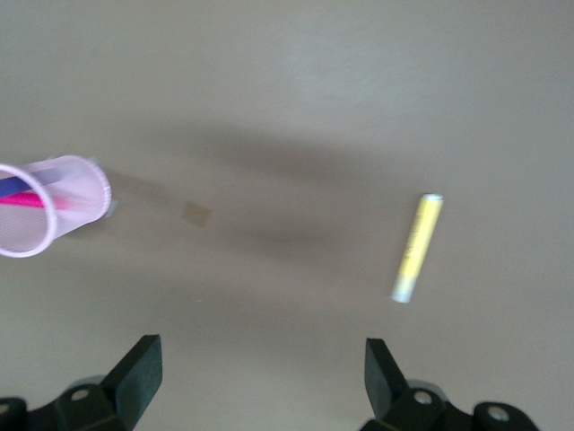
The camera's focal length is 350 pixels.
nearer of the blue-purple pen at (18, 186) and pixel (104, 146) = the blue-purple pen at (18, 186)
less depth (pixel (455, 417) vs pixel (350, 115)) = pixel (455, 417)
pixel (30, 132) to the blue-purple pen at (18, 186) dist = 108 mm
pixel (470, 196) vs pixel (48, 286) farther = pixel (48, 286)
real distance pixel (104, 146) to pixel (455, 417) = 416 mm
pixel (329, 238) distance from viewpoint = 410 mm
3D distance between pixel (350, 115) and pixel (329, 238) = 141 mm
